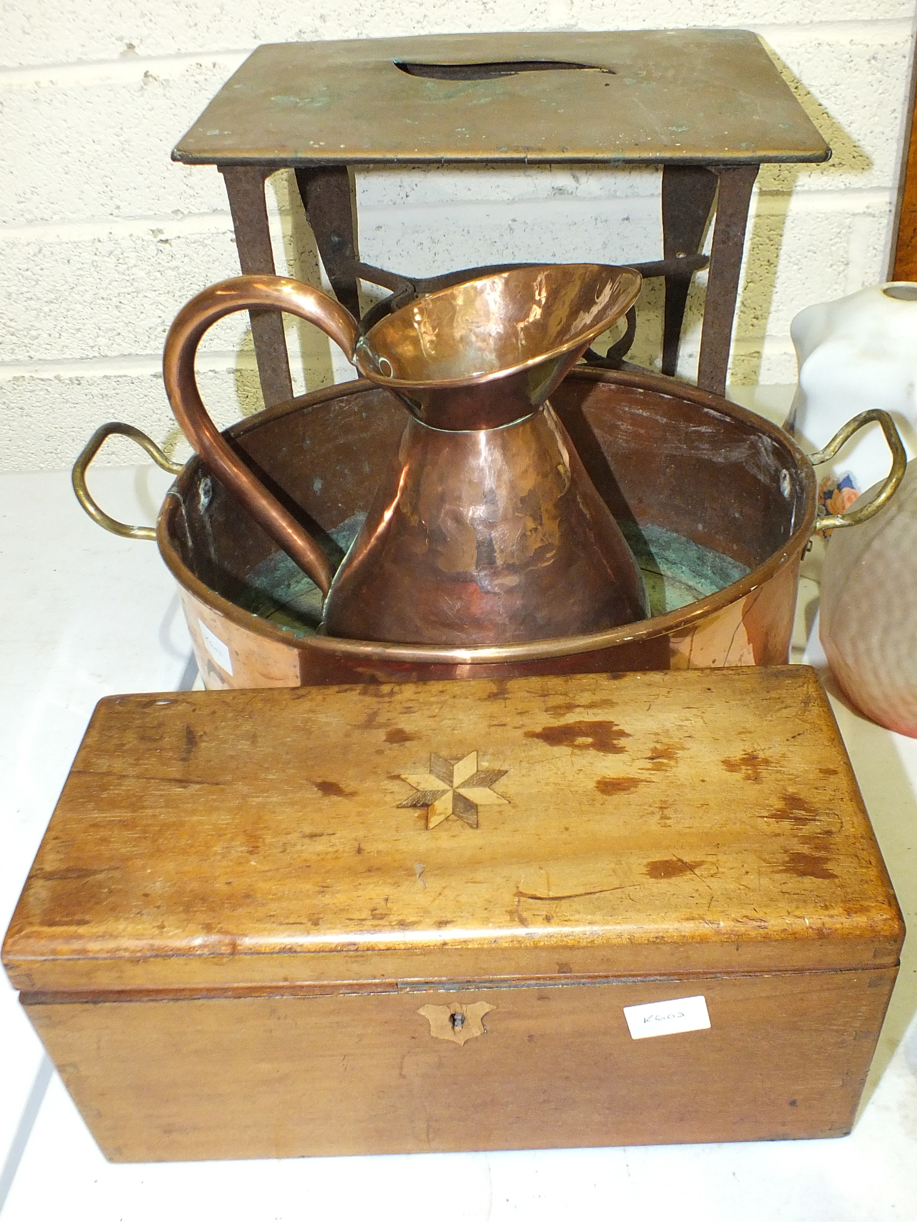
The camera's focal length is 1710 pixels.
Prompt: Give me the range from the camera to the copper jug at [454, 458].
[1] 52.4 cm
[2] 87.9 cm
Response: [2] 87.9 cm

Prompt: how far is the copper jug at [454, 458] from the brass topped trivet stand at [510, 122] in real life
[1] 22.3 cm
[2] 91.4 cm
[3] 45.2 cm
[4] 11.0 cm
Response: [1] 22.3 cm

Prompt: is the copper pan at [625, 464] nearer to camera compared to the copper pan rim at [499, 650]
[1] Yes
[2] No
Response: [2] No

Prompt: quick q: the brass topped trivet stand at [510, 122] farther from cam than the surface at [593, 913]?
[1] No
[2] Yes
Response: [2] Yes

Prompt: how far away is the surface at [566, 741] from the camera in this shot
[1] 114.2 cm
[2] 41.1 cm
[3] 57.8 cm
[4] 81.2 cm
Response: [4] 81.2 cm

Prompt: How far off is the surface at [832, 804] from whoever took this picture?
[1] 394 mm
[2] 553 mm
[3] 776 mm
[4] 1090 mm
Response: [3] 776 mm

